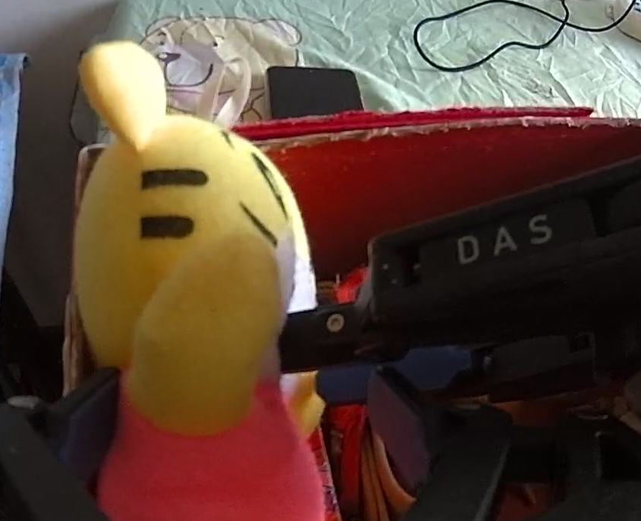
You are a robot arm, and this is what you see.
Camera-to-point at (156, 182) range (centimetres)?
13.3
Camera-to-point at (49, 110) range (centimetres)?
61.3
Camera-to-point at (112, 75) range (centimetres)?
13.5
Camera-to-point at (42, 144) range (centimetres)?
64.9
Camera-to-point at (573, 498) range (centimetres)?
6.9
